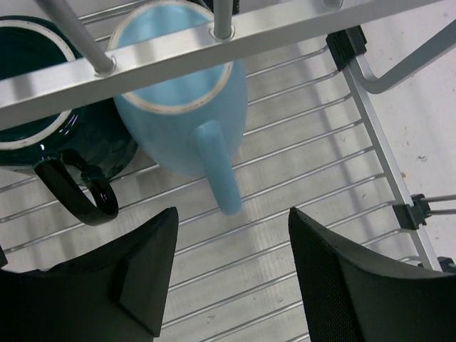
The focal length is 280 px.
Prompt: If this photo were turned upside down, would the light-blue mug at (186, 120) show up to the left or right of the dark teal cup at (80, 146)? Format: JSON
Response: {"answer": "left"}

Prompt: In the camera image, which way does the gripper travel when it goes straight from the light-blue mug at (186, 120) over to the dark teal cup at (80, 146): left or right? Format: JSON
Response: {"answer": "left"}

